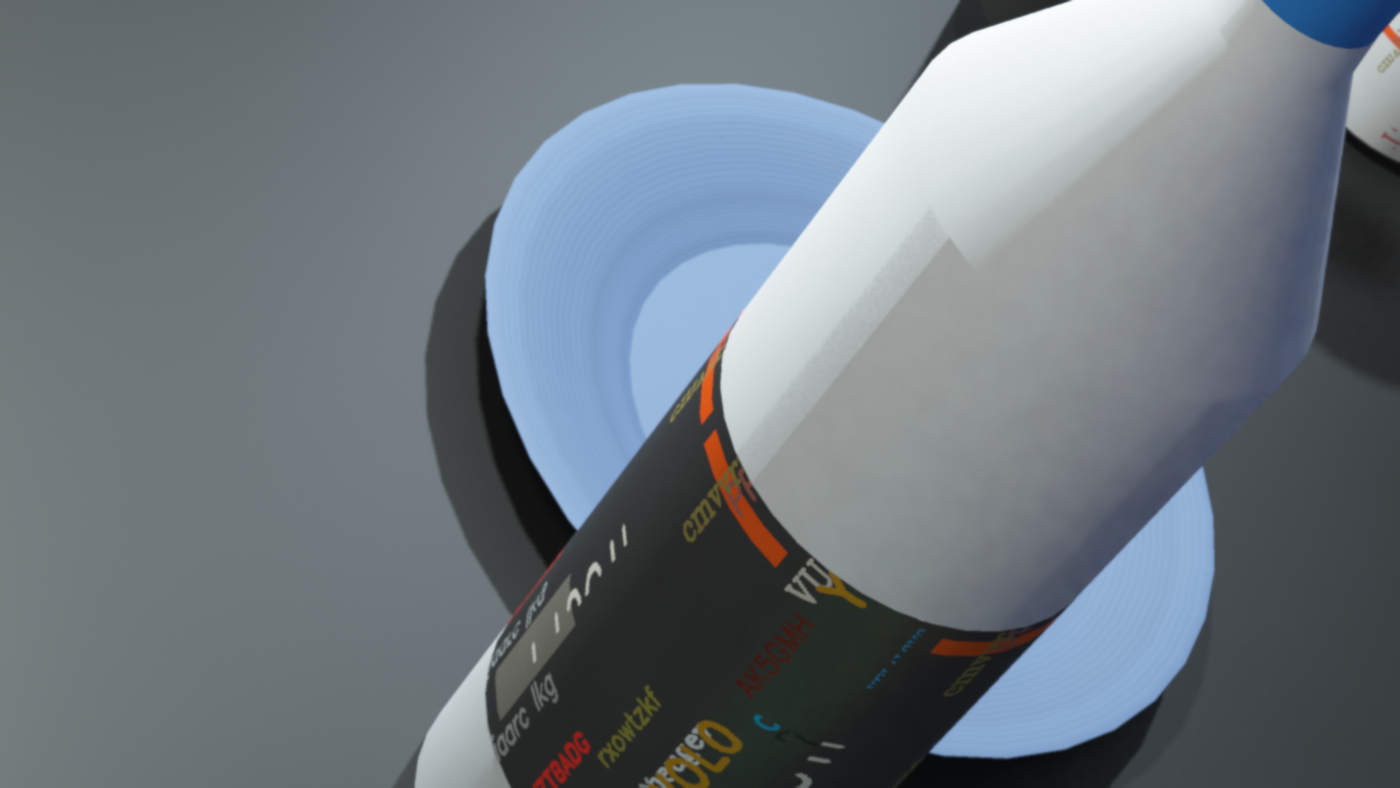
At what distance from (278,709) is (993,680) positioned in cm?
17.4

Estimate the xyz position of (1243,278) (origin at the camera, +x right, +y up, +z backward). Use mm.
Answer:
(96, 20, -607)

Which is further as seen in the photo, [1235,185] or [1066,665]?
[1066,665]

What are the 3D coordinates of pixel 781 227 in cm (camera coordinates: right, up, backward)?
(2.2, 4.6, -94.4)

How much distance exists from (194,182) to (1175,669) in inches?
11.08

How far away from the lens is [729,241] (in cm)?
93.3

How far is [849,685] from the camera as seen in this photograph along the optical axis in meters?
0.678

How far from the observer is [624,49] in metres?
0.968

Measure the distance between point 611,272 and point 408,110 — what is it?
0.233ft

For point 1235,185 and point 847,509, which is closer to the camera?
point 1235,185

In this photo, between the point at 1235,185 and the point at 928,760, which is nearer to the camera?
the point at 1235,185

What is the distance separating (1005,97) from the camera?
2.011ft

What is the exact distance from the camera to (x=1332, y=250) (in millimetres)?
1065

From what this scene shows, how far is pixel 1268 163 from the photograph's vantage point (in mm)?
597

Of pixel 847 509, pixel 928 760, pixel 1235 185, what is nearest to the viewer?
pixel 1235 185

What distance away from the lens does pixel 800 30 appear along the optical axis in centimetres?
101.0

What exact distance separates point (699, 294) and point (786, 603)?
25.7 cm

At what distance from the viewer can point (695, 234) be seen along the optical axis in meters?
0.926

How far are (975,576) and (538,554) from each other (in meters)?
0.210

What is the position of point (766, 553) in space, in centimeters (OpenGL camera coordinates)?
(1.3, -3.1, -66.5)

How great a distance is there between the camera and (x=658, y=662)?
696mm

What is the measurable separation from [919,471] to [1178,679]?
30.1 centimetres

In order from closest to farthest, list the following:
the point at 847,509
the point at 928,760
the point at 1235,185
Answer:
the point at 1235,185, the point at 847,509, the point at 928,760
